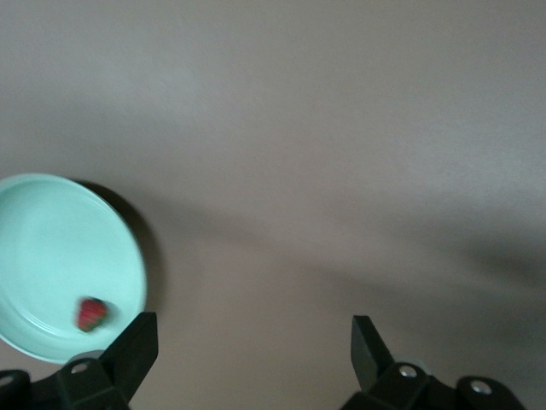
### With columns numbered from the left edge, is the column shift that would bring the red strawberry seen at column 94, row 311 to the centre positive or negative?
positive

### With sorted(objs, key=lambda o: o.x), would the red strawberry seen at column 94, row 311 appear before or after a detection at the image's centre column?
before

